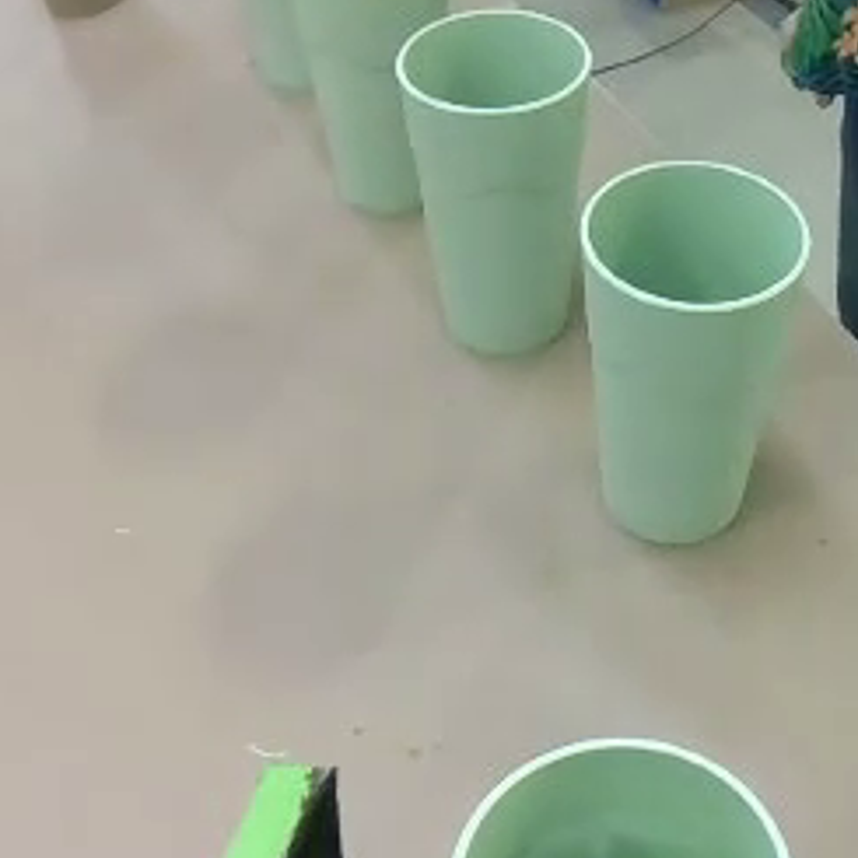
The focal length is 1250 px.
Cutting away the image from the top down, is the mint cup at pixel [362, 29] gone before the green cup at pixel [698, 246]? Yes.
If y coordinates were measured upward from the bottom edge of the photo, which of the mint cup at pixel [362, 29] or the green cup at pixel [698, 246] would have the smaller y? The green cup.
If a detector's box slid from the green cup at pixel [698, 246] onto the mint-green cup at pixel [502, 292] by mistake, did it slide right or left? Left.
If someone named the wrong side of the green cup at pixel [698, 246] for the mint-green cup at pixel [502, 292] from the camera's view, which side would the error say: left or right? Right.
